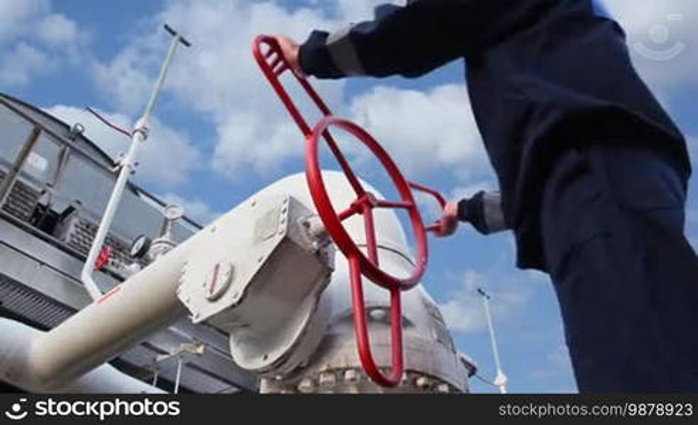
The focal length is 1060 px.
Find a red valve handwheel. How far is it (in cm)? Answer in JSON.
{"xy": [355, 208], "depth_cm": 278.8}
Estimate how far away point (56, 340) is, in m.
3.388
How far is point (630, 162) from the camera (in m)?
2.385
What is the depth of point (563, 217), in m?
2.378
